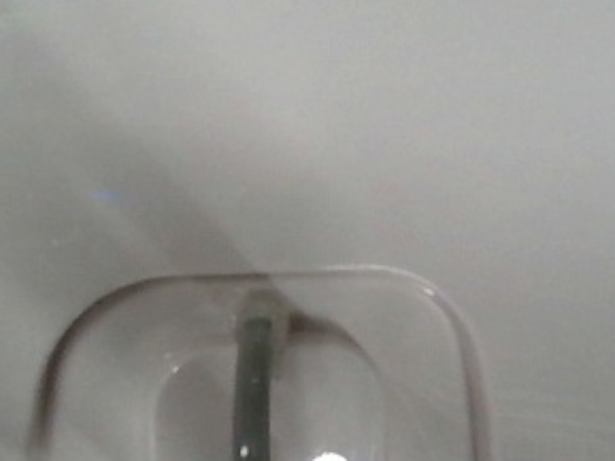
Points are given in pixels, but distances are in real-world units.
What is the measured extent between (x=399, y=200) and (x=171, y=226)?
4.7 cm

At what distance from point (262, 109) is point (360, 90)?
20 mm

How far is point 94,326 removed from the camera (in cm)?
17.1

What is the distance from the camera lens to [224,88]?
0.539 ft

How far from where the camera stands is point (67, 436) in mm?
169

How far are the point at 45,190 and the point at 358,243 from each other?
6.4 centimetres

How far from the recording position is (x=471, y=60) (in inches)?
6.65

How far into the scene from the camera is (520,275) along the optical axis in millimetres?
177

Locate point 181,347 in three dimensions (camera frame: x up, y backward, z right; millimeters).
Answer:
(-25, -173, -26)

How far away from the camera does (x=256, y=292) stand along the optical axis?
0.175 metres

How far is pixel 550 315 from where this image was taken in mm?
179

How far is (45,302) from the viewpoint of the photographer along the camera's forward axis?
16.7 cm

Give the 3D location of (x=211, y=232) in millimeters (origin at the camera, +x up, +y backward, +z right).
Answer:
(-1, -170, -20)

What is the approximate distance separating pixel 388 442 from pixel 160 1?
0.104 metres

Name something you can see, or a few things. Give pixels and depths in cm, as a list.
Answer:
- lid [560,173]: 17.3 cm
